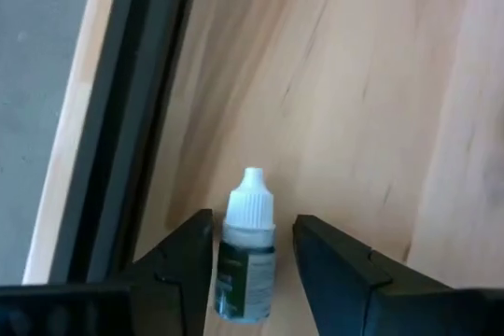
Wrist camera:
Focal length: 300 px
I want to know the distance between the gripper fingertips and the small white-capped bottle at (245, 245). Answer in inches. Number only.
0.8
